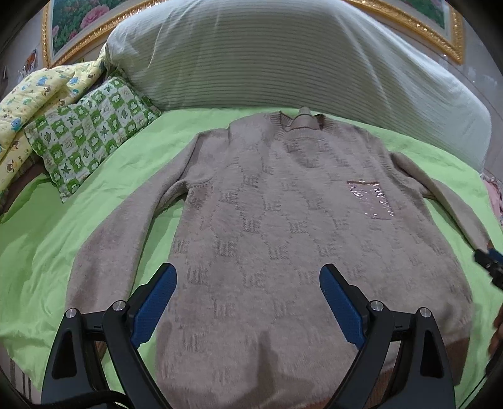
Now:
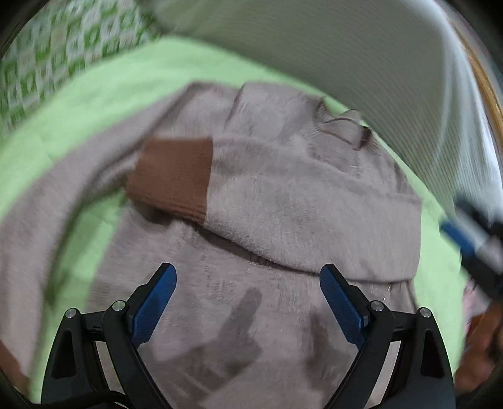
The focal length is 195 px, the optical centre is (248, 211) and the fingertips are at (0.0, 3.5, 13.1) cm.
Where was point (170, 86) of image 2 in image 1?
[186, 140]
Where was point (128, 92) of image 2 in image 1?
[160, 153]
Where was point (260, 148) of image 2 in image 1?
[253, 157]
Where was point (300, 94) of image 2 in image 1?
[265, 115]
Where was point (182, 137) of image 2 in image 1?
[205, 162]
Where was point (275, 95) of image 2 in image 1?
[250, 122]
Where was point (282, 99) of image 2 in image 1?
[255, 122]
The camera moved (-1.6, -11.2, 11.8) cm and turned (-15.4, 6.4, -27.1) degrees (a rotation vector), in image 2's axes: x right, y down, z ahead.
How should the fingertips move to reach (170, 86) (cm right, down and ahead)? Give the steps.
Match in image 1: (186, 140)
Lens distortion: too large to triangulate
Depth ≈ 18.0 cm
Right of the camera ≈ -9.1 cm
Down from the camera ≈ -14.6 cm
Offset = (right, down, depth) − fingertips = (-9.1, -14.6, 18.0) − (0.0, 3.5, 13.1) = (-9.1, -18.1, 4.9) cm
Between the fingers? no
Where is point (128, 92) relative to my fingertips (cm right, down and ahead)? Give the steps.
Match in image 1: (160, 153)
Lens distortion: too large to triangulate
Depth ≈ 16.1 cm
Right of the camera ≈ -13.9 cm
Down from the camera ≈ -13.7 cm
Offset = (right, down, depth) − fingertips = (-13.9, -13.7, 16.1) − (0.0, 3.5, 13.1) = (-13.9, -17.2, 3.0) cm
Between the fingers? no
